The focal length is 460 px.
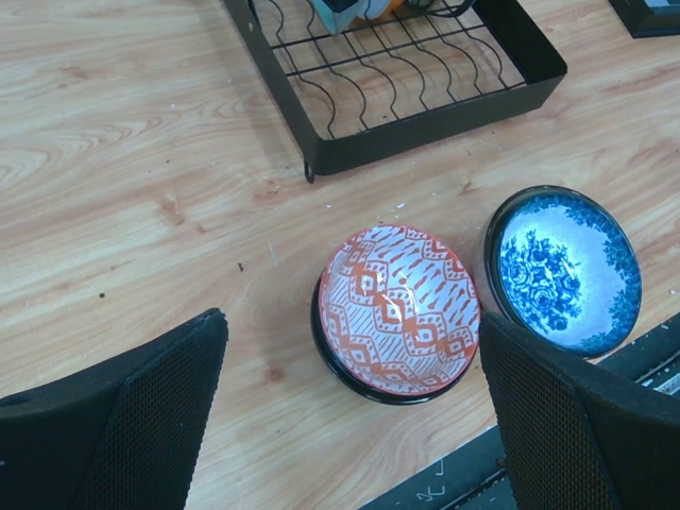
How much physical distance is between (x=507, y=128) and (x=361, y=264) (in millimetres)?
276

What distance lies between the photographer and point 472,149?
48.4 centimetres

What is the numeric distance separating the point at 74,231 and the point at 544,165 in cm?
46.2

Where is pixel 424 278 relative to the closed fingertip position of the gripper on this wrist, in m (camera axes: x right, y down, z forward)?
(0.062, -0.002, 0.203)

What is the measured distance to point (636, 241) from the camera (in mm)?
466

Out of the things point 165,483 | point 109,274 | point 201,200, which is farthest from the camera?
point 201,200

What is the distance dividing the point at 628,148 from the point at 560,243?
245mm

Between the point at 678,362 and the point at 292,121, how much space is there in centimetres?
42.6

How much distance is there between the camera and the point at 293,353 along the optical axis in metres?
0.372

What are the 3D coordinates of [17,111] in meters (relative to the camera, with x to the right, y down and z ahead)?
(-0.294, -0.131, 0.424)

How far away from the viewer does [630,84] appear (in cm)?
56.7

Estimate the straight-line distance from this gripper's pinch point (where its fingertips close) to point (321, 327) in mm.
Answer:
160

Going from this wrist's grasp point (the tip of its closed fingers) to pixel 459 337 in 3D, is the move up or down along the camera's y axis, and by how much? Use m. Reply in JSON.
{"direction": "down", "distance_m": 0.039}

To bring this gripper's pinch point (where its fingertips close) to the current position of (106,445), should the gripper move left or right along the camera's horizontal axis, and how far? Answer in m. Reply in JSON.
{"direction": "left", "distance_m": 0.044}

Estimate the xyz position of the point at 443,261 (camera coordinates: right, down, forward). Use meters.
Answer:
(0.077, 0.005, 0.337)

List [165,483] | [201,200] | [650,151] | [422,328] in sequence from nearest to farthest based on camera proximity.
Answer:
[165,483] < [422,328] < [201,200] < [650,151]

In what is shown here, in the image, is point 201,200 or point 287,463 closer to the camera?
point 287,463

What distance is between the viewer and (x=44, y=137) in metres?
0.417

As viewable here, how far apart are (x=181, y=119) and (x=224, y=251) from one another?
14.6cm

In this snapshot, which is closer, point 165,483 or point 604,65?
point 165,483

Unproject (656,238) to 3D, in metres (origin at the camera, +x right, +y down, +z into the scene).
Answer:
(0.335, -0.017, 0.472)

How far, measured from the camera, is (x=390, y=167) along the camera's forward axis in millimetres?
459

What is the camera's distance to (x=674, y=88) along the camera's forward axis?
576 mm

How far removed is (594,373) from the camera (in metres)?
0.091

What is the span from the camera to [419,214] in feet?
1.450

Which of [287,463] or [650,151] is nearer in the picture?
[287,463]

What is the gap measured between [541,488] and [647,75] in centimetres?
66.0
